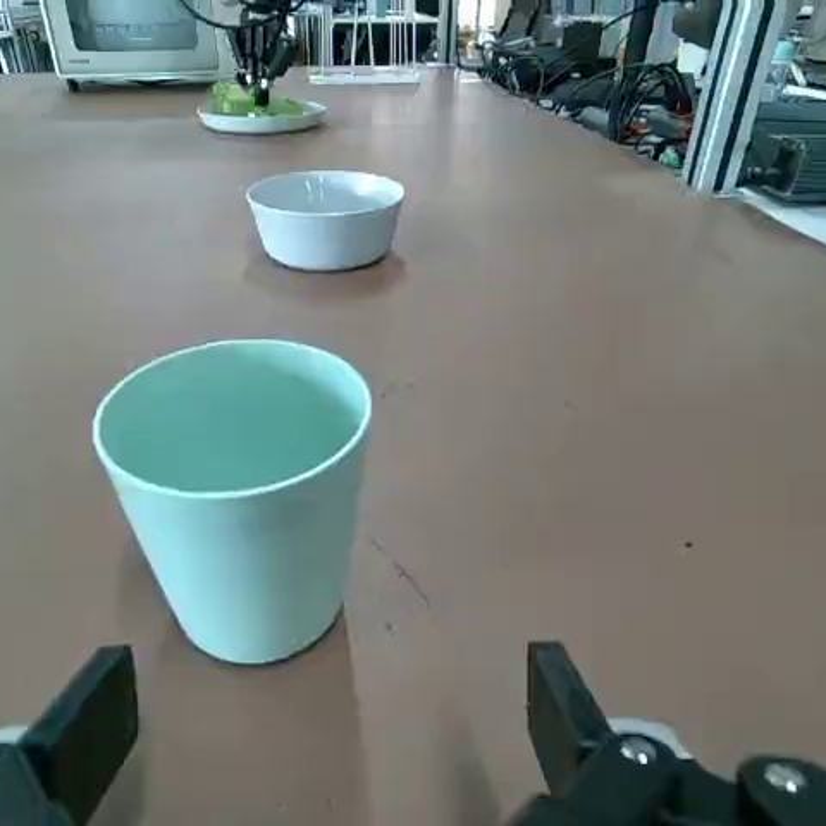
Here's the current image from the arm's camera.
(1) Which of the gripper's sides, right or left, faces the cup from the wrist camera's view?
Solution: left
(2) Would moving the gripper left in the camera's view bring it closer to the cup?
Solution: yes
